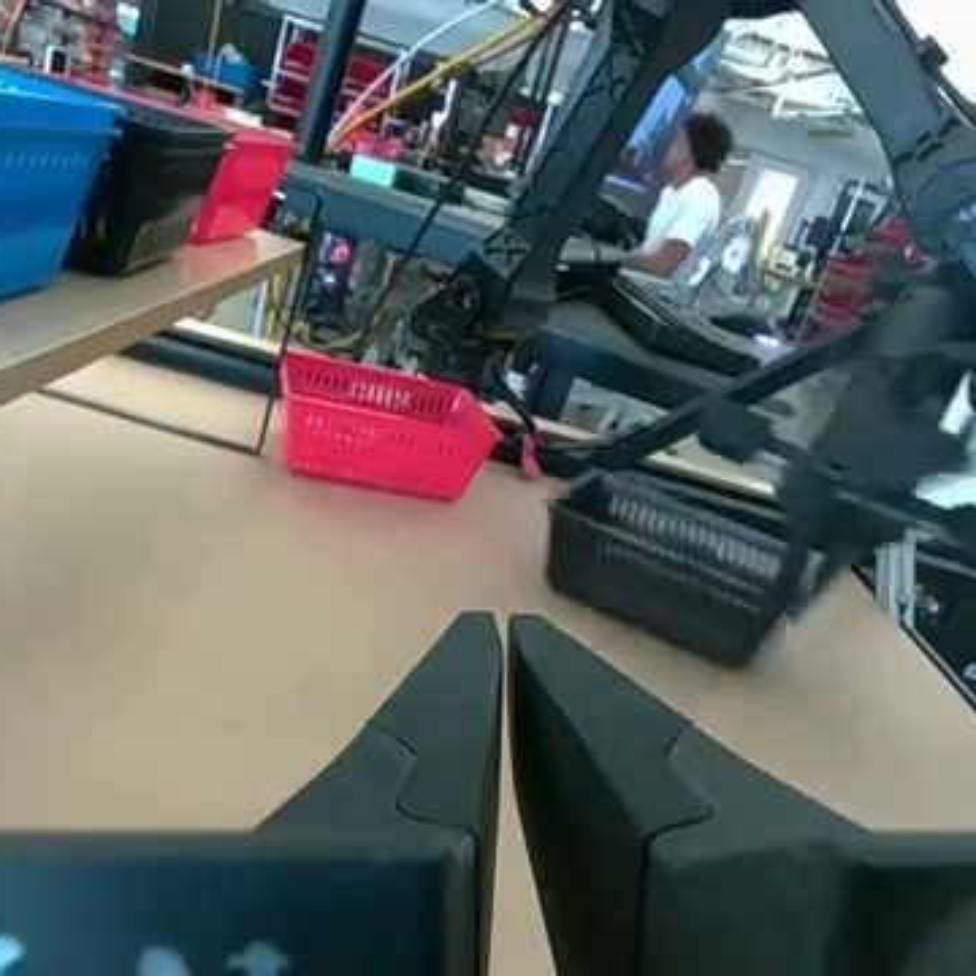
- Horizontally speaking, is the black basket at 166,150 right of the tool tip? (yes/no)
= No.
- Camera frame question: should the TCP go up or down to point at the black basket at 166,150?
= up
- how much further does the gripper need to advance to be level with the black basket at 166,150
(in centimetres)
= 28.5
